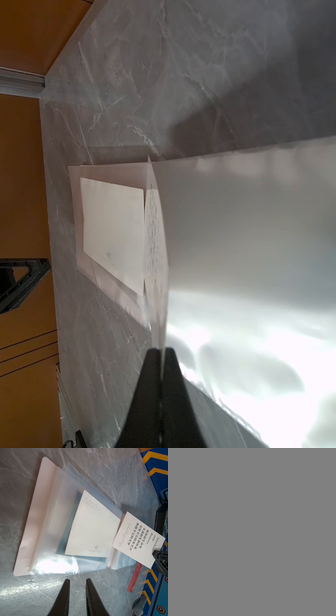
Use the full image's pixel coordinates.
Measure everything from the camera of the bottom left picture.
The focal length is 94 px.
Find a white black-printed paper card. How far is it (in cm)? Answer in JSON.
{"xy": [137, 541], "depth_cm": 25.5}
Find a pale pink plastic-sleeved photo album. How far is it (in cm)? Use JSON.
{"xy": [34, 523], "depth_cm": 12.5}
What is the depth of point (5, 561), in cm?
11.3
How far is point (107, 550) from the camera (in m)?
0.214
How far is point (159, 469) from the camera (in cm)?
35.2
